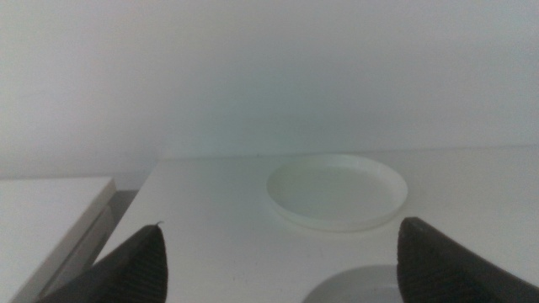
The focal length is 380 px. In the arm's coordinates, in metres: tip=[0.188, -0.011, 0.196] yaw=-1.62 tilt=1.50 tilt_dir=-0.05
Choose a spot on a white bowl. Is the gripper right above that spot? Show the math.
White bowl: at (338, 193)
Going straight down, the gripper lands: below the picture
Error right in the picture ≈ 0.094 m
Error up in the picture ≈ 0.380 m
Picture right, in the arm's axes = (cos(yaw), sin(yaw)) = (cos(-1.62), sin(-1.62)) = (-0.049, -0.999)
Picture up, in the arm's axes = (-sin(yaw), cos(yaw)) = (0.999, -0.049)
Move = error right * picture right + error up * picture up = 0.094 * (-0.049, -0.999) + 0.380 * (0.999, -0.049) = (0.375, -0.113) m
New position = tip + move = (0.188, -0.011) + (0.375, -0.113) = (0.563, -0.124) m
Length of the move = sqrt(0.375^2 + (-0.113)^2) = 0.392 m
Lined up (within 0.02 m)? 0.392 >= 0.02, so no
